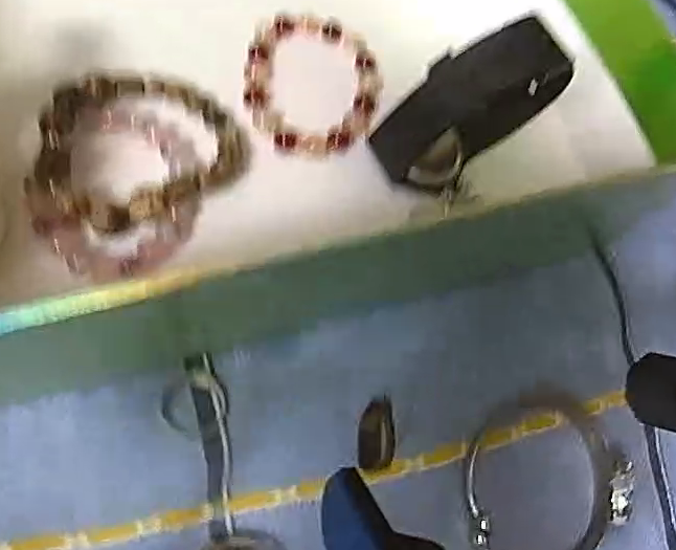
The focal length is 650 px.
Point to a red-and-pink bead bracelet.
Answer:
(312, 83)

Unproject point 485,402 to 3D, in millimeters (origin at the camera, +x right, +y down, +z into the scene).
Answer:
(50, 41, 209)

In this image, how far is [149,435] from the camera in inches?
6.66

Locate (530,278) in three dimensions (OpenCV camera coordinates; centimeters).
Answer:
(7.2, 0.0, 23.3)

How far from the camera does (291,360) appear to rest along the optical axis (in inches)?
7.52

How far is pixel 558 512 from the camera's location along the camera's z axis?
20.5cm

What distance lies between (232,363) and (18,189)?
8.5cm

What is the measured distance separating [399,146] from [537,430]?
0.346 feet

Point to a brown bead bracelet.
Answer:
(139, 160)

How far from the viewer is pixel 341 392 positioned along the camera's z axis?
0.193 metres

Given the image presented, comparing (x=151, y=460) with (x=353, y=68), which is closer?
(x=151, y=460)

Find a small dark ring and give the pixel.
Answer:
(379, 434)

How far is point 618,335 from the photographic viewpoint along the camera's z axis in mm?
239

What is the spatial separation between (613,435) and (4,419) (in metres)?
0.210

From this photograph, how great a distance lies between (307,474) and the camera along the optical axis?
18.0 centimetres

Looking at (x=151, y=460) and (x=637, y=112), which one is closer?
(x=151, y=460)

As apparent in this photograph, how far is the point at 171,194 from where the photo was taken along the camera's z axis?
19.5 centimetres

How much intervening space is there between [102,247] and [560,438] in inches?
6.58

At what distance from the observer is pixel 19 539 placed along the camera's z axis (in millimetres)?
146
